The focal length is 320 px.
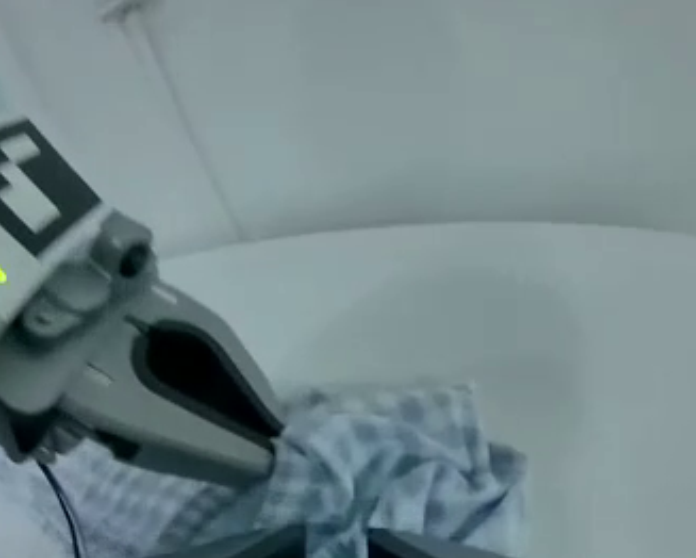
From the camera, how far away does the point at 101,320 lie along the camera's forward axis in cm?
11.5

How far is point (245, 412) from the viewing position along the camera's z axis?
0.505 feet

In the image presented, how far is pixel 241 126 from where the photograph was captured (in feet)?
1.71

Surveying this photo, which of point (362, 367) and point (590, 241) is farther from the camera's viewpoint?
point (590, 241)

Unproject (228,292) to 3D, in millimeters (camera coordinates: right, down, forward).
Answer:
(-169, 15, 448)

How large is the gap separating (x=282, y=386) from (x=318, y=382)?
3.5cm

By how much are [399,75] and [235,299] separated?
38.2 cm

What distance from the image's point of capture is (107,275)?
0.12 meters

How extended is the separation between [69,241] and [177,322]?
6.7cm

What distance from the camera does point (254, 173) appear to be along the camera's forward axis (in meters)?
0.56

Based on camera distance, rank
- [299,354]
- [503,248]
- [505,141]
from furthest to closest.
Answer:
[505,141], [503,248], [299,354]

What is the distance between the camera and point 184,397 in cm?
12.0

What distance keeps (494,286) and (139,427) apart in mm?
318

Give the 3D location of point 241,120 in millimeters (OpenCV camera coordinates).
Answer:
(-167, -264, 514)

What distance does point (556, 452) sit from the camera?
16.3cm

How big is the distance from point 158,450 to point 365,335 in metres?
0.22

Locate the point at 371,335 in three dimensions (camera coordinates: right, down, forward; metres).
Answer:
(0.022, 0.052, 0.299)

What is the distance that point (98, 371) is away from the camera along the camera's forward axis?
0.328ft

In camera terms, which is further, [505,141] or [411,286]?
[505,141]

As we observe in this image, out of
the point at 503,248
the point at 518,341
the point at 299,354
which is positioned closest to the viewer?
the point at 518,341

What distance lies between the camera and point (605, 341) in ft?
0.73

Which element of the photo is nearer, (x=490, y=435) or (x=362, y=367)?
(x=490, y=435)

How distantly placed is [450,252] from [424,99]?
0.23 metres
